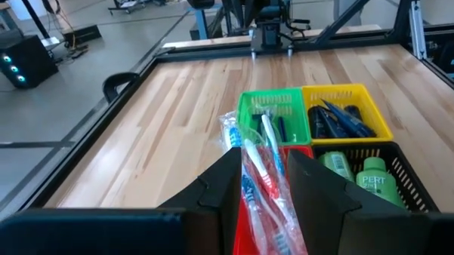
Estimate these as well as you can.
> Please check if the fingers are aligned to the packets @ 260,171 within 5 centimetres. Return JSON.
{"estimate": false}
